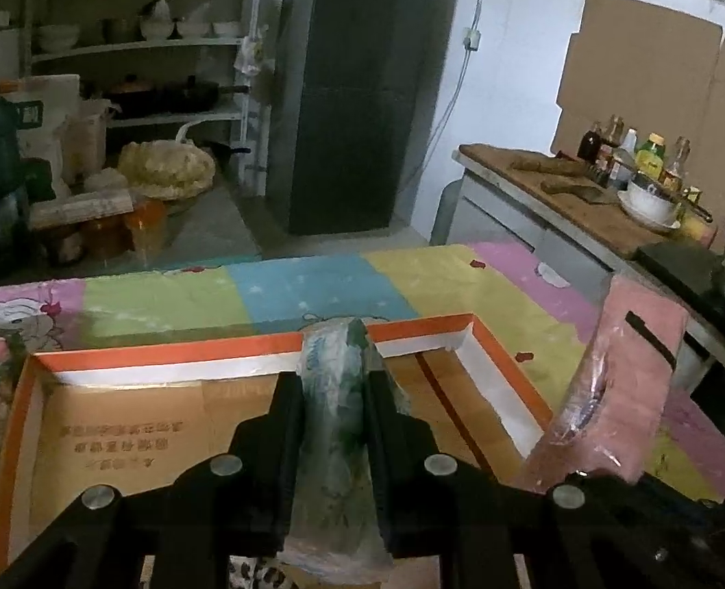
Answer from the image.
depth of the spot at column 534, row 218 approximately 0.94 meters
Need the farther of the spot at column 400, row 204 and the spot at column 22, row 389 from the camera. the spot at column 400, row 204
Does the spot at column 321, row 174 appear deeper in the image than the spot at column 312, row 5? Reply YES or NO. YES
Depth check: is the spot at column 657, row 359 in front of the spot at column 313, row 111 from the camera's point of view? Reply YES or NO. YES
